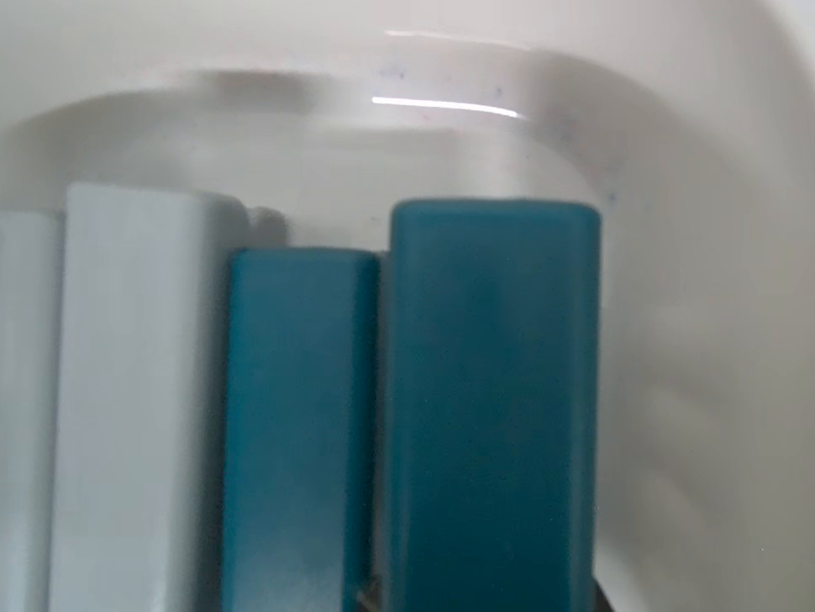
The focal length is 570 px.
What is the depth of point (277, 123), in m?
0.13
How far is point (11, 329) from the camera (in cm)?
9.8
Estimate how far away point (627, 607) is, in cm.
12.3
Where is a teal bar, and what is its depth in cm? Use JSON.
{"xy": [488, 426], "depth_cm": 7.0}
